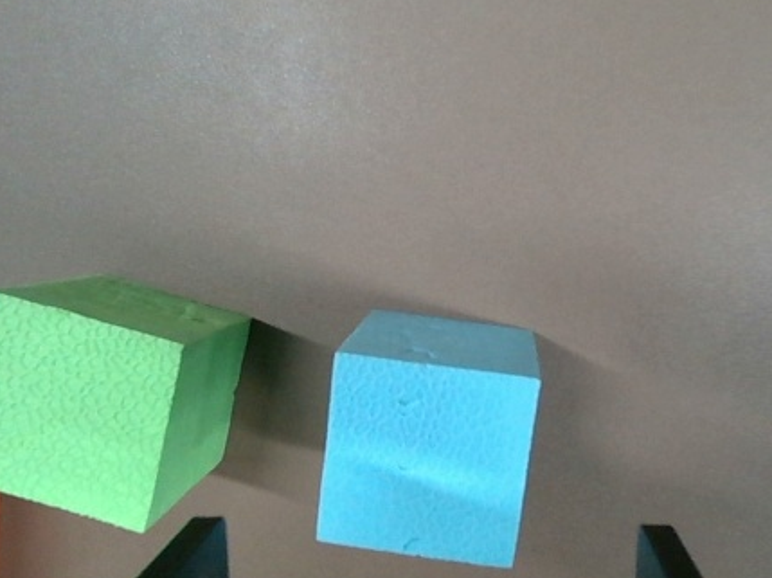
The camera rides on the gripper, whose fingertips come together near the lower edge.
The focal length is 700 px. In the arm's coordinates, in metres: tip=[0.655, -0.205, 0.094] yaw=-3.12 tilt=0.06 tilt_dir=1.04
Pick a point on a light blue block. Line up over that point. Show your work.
Light blue block: pixel (430, 436)
Going straight down, the gripper lands at: (445, 492)
Offset right in the image ≈ -0.004 m
Offset up in the image ≈ 0.017 m
Image right, in the arm's axes = (cos(yaw), sin(yaw)) = (cos(-3.12), sin(-3.12)) = (-1.000, -0.022)
Image up, in the arm's axes = (-sin(yaw), cos(yaw)) = (0.022, -1.000)
Move = offset right * image right + offset up * image up = -0.004 * (-1.000, -0.022) + 0.017 * (0.022, -1.000) = (0.004, -0.017) m
New position = tip + move = (0.655, -0.205) + (0.004, -0.017) = (0.659, -0.222) m
Length of the move = sqrt(0.004^2 + (-0.017)^2) = 0.017 m
Lined up to begin with (within 0.02 m)? 0.017 < 0.02, so yes
